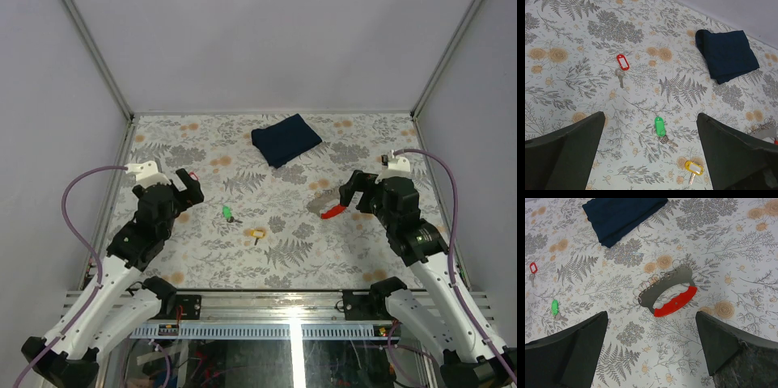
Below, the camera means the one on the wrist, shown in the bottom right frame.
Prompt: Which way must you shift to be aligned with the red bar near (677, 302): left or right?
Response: My answer: right.

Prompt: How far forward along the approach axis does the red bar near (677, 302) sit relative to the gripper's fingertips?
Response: 5.3 inches or so.

